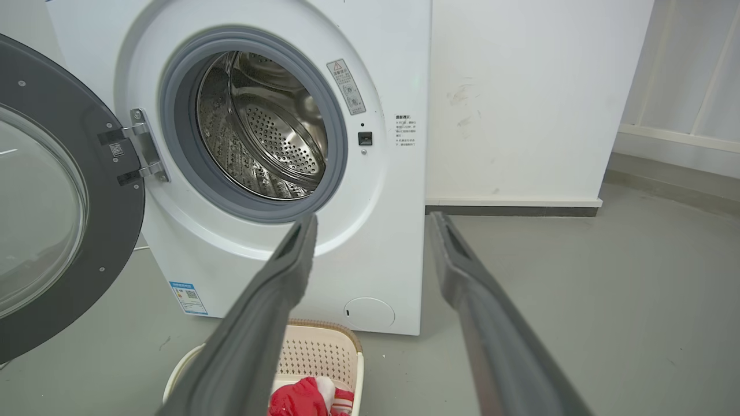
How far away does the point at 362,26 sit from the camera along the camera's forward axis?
0.373m

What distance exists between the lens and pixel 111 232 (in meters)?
0.486

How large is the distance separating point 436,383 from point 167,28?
0.806 metres

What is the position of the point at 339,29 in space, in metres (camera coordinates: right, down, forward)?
(-0.037, -0.239, 0.378)

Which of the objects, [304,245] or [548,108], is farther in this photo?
[548,108]

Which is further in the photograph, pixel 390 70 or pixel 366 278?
pixel 366 278

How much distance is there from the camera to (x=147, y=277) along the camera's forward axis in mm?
957

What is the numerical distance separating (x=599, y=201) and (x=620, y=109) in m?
0.330

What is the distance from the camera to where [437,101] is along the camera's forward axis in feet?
3.140

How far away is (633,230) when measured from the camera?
3.234 feet

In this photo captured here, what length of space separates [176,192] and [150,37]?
28.1cm

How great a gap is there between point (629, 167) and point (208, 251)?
5.915 ft

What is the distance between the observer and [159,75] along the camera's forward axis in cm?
47.1

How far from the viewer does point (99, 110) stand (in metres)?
0.445

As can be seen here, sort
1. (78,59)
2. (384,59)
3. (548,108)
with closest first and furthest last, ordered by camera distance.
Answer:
1. (384,59)
2. (78,59)
3. (548,108)

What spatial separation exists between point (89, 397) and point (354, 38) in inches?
35.95

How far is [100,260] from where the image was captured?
0.477m

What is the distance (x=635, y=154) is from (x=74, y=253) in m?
2.074

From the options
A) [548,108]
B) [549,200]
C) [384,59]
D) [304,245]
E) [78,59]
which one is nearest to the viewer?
[304,245]

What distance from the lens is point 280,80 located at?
796 mm

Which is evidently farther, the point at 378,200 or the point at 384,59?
the point at 378,200

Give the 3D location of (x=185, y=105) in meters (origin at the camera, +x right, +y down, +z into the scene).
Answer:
(-0.335, -0.188, 0.519)

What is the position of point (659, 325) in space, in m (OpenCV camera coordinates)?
(0.711, 0.285, 0.658)
